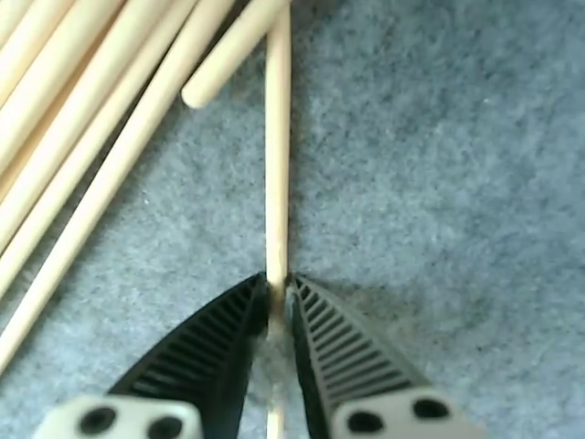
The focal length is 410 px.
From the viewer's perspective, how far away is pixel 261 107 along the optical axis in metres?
0.097

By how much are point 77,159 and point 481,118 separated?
96mm

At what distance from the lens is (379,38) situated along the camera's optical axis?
8.9cm

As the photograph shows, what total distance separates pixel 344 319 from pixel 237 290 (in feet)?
0.098

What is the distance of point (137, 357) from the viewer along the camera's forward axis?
0.134m

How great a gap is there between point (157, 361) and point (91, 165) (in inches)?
2.04

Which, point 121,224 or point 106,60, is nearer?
point 106,60

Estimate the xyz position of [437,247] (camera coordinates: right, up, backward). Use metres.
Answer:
(0.039, -0.008, -0.111)

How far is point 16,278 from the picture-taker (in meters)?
0.123

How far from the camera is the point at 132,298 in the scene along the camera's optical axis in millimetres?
123

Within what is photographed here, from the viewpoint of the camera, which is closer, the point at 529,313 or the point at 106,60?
the point at 106,60

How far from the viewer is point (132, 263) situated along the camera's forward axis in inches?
4.64

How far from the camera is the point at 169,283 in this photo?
120 millimetres

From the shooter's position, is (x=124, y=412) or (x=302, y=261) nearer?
(x=124, y=412)

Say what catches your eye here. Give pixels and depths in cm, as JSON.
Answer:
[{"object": "single chopstick", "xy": [276, 184], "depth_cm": 10.3}]

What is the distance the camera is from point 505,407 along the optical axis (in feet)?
0.444

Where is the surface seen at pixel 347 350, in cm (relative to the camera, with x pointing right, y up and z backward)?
(1.2, -3.0, -9.4)

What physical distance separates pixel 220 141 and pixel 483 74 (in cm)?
6.2
